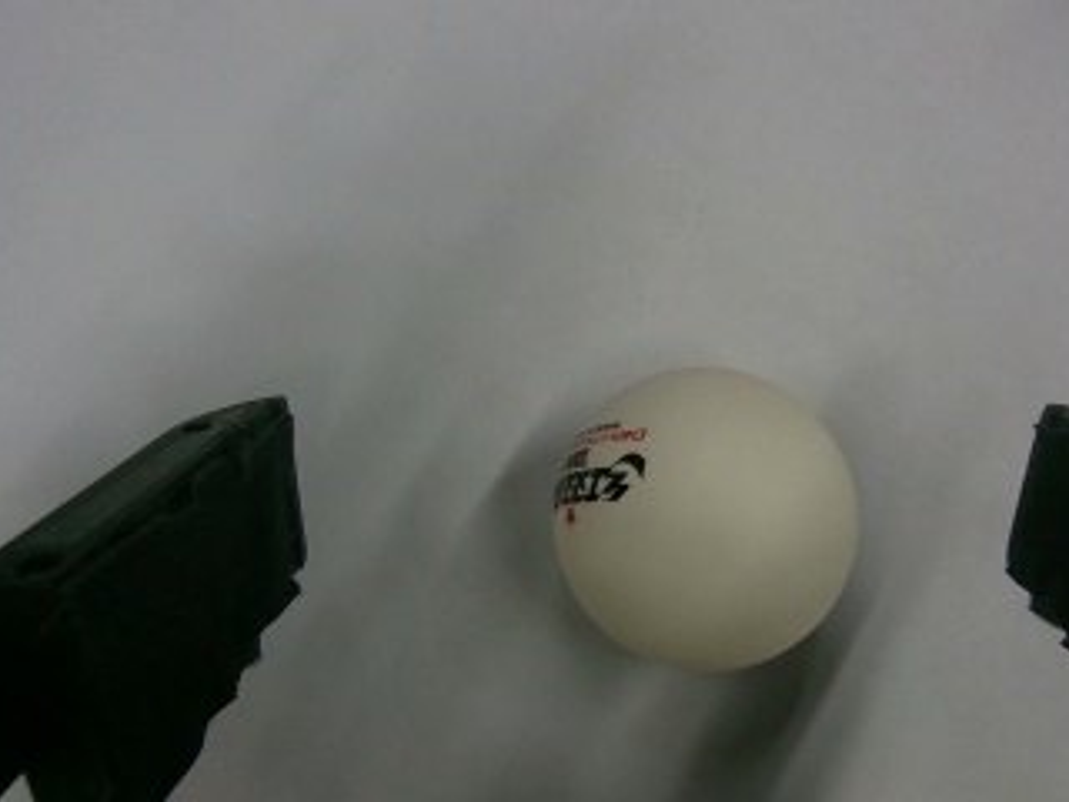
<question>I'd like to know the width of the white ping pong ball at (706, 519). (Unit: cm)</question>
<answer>It measures about 3.7 cm.</answer>
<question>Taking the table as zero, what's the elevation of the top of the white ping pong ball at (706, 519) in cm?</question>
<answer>Its top is 3.8 cm up.</answer>
